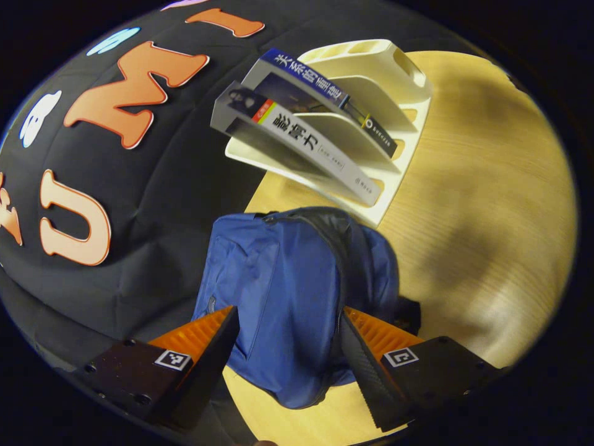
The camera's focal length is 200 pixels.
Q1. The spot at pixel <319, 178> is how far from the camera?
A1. about 264 mm

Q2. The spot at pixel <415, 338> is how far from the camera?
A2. about 78 mm

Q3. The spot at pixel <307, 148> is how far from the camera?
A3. about 194 mm

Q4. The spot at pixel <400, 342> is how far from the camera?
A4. about 78 mm

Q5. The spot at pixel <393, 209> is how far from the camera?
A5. about 251 mm

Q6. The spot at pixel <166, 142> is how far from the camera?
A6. about 398 mm

